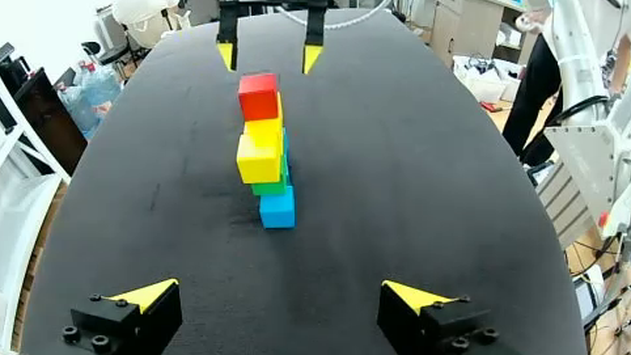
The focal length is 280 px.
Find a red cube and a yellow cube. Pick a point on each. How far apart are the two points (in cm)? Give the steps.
Red cube: pixel (258, 89), depth ≈ 21.4 cm
Yellow cube: pixel (258, 159), depth ≈ 20.8 cm
Difference in the image plane ≈ 5.8 cm
Depth difference = 21.4 − 20.8 = 0.6 cm
Straight-line distance = √(difference in the image plane² + depth difference²) = √(5.8² + 0.6²) = 5.8 cm
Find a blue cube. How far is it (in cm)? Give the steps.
Pixel: (275, 207)
Edge pixels: (259, 206), (293, 206)
Apparent size = 293 − 259 = 34 px
Real size ≈ 3.1 cm
Distance from the camera = focal length × real size / apparent size = 280 × 3.1 / 34 = 25.5 cm
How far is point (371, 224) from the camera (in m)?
0.260
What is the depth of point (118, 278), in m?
0.246
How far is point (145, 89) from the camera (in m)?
0.493
